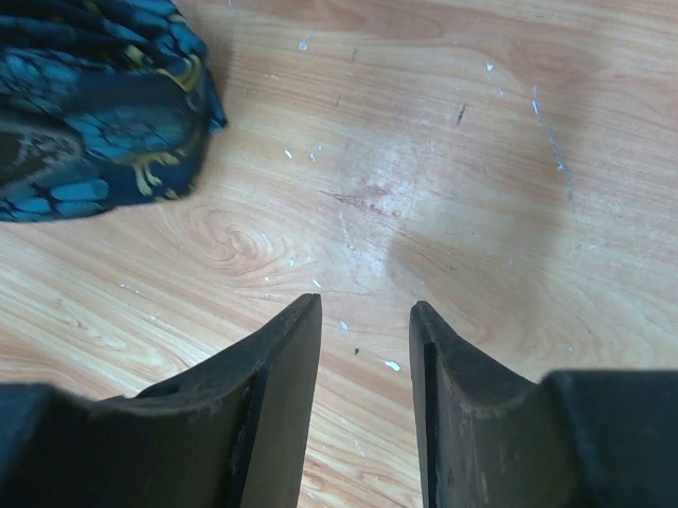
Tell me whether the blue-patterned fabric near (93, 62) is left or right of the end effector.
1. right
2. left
2.
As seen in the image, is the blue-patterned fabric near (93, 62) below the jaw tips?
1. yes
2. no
2.
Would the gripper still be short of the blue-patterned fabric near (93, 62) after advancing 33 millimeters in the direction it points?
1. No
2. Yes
2.
